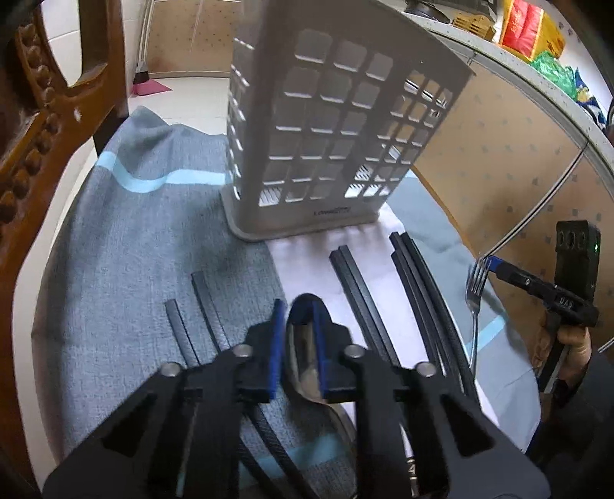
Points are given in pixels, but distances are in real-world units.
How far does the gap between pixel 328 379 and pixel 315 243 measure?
0.102 m

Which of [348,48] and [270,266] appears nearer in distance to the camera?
[348,48]

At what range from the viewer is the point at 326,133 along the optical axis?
0.359 feet

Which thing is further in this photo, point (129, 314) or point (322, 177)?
point (322, 177)

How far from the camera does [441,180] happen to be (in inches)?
23.08

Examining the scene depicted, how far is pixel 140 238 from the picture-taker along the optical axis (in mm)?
120

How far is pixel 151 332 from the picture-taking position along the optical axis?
0.094 meters

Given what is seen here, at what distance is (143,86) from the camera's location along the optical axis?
104.2 cm

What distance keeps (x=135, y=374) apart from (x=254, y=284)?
3.20 inches

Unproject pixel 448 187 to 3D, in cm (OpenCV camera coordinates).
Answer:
(43.9, -17.4, 56.6)

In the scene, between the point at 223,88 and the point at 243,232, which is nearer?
the point at 243,232

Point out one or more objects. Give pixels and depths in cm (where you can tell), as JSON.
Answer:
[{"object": "blue-grey cloth", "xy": [134, 250], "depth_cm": 11.5}, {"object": "grey lattice utensil holder", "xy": [326, 127], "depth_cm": 10.6}, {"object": "metal spoon", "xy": [307, 369], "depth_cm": 10.0}, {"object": "carved wooden chair", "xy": [35, 154]}, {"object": "metal fork", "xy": [475, 303], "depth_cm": 16.3}]

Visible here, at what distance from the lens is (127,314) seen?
9.4cm

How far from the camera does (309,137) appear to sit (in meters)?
0.108

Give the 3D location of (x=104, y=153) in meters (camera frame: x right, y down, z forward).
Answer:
(-0.131, -0.064, 0.110)

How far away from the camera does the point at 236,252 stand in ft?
0.448

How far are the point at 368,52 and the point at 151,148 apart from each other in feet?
0.595

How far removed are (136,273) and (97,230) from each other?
43 millimetres
